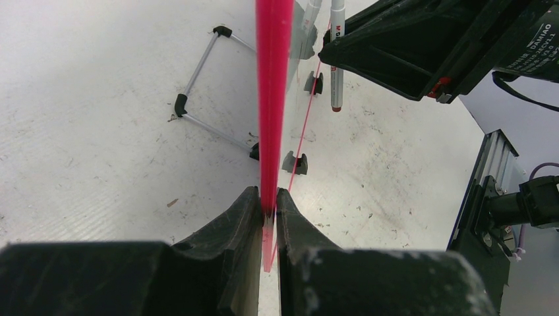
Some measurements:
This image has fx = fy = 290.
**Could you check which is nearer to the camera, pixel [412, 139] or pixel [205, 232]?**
pixel [205, 232]

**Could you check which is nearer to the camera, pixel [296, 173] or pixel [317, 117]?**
pixel [296, 173]

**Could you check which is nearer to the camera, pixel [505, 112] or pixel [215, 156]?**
pixel [215, 156]

